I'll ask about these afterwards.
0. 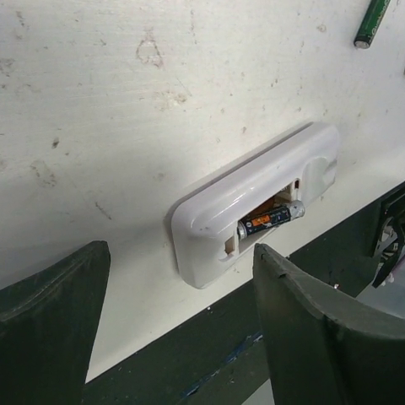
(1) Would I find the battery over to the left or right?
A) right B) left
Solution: A)
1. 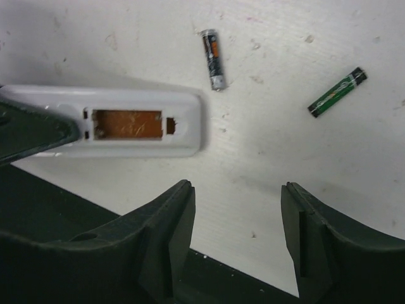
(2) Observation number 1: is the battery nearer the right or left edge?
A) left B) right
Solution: B)
